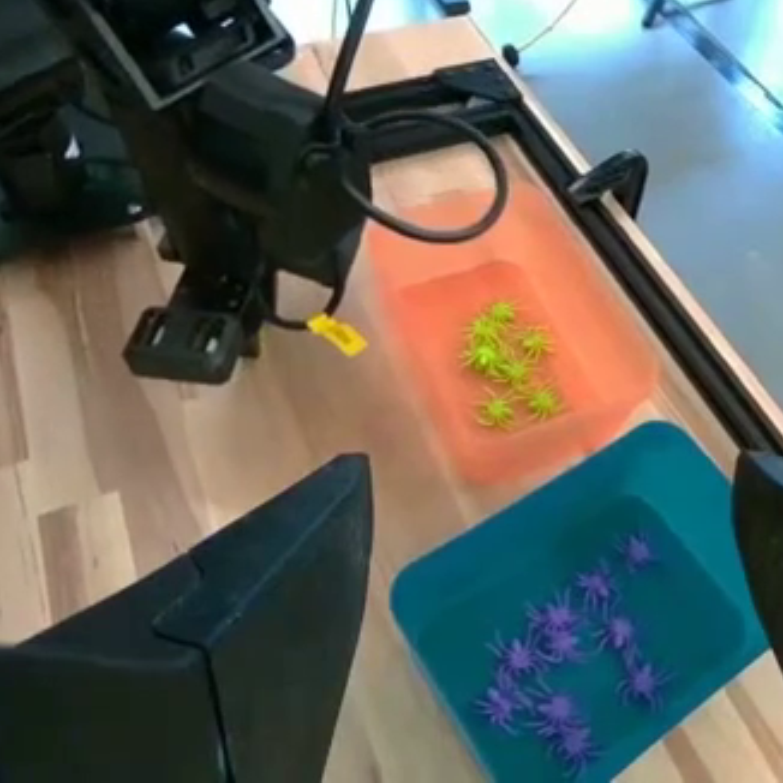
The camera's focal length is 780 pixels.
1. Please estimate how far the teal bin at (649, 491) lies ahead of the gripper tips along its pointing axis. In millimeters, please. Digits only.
310
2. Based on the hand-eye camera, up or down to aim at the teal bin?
down
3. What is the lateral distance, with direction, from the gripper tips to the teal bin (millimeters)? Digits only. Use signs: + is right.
+84
